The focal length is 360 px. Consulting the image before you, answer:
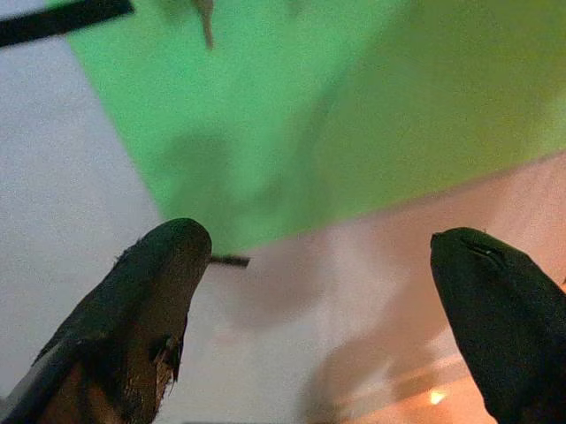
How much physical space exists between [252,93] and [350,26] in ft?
0.324

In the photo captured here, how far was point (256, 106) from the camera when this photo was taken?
0.316 metres

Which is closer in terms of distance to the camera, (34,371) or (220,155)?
(34,371)

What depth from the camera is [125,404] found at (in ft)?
0.204

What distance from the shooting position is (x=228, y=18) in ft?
0.878

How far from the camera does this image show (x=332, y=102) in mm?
337

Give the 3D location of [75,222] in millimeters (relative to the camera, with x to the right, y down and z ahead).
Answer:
(-198, 9, 342)

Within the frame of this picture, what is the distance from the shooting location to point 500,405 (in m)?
0.069

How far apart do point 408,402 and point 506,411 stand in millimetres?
862

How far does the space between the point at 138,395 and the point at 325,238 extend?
38.9cm

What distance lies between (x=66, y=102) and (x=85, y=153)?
0.147 ft

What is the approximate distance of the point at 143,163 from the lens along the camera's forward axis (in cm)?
32.1

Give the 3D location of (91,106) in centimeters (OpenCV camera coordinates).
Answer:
(-15.1, -8.3, 28.2)

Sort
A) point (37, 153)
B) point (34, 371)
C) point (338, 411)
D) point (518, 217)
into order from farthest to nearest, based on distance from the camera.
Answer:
point (338, 411) → point (518, 217) → point (37, 153) → point (34, 371)

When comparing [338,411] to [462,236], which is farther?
[338,411]

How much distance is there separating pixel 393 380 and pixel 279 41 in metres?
0.778

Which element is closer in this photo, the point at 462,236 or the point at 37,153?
the point at 462,236

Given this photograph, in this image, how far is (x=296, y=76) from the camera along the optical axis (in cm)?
31.1

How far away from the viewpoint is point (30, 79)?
261mm

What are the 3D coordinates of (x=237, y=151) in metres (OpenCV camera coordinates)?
(-0.044, -0.057, 0.338)

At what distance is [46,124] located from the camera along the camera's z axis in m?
0.282

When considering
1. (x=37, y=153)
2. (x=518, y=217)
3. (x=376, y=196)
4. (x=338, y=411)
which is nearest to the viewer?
(x=37, y=153)

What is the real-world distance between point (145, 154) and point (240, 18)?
0.451 ft
